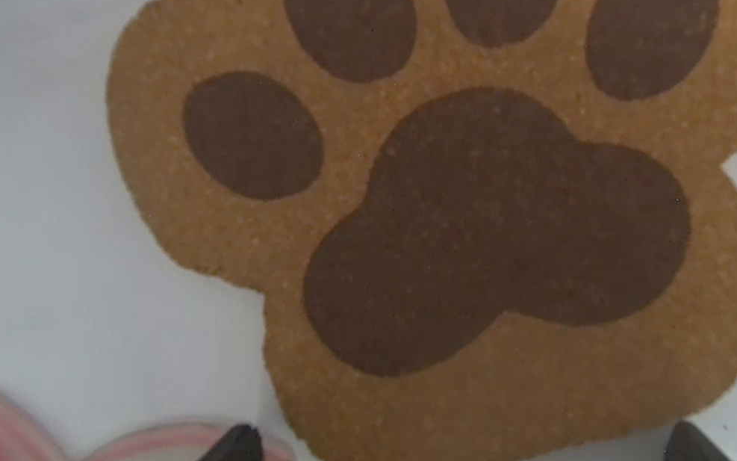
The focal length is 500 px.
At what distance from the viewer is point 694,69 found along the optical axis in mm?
74

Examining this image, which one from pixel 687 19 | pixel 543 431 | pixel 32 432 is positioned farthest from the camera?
pixel 32 432

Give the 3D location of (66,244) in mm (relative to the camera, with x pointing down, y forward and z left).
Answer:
(1, 111, 56)

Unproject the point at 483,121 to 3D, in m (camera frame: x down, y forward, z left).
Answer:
(-0.018, 0.084, -0.020)

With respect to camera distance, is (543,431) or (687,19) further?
(543,431)

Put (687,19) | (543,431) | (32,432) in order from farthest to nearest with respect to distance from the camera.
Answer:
(32,432) → (543,431) → (687,19)

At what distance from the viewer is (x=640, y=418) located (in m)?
0.090

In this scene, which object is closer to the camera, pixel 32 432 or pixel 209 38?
pixel 209 38

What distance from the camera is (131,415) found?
4.56 inches

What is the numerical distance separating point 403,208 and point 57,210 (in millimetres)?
67

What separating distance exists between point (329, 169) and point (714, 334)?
0.246 feet

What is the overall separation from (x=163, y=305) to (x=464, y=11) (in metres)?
0.078

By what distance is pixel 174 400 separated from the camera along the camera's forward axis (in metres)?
0.113

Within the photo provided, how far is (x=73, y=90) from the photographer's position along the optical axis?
10.4 centimetres

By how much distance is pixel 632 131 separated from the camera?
79 millimetres

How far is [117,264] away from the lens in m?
0.110

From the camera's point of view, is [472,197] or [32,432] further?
[32,432]

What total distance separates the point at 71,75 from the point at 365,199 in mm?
59

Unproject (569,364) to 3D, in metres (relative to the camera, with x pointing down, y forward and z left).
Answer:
(0.023, 0.091, -0.037)

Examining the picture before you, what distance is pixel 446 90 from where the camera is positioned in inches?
3.34

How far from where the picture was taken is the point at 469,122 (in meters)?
0.085
